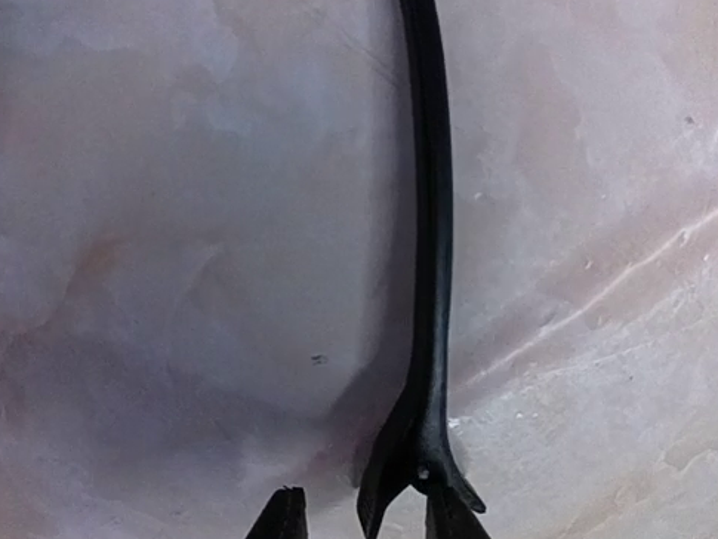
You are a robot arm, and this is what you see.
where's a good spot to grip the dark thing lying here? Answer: around its narrow shaft
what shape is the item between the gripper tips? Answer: long and thin, splitting at one end
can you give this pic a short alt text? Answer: slim black forked object on a marbled surface
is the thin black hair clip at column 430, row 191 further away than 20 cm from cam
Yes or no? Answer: no
